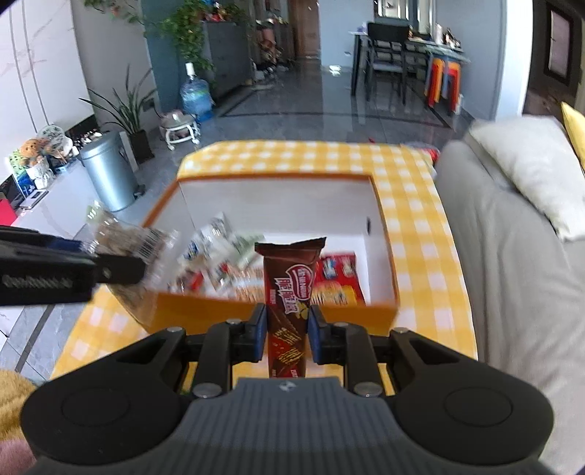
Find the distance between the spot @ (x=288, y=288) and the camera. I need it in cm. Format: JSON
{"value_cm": 13.2}
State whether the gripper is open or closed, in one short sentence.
The gripper is closed on a packet.
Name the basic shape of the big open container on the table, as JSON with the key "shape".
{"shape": "rectangular"}
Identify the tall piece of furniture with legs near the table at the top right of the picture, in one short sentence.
It is a dark high chair or bar stool.
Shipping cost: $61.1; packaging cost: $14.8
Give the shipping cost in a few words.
$61.1 for shipping
